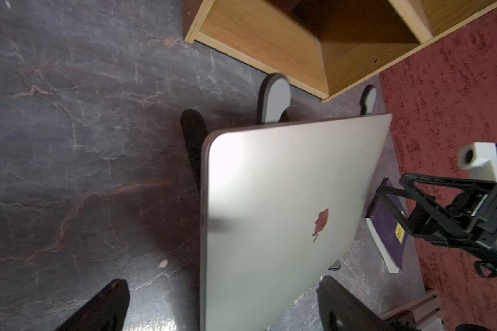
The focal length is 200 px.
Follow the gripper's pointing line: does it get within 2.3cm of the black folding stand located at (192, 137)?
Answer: nope
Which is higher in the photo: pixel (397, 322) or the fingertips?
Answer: The fingertips are higher in the photo.
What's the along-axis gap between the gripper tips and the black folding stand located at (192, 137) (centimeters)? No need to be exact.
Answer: It's 16cm.
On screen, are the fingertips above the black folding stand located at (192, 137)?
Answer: Nope.
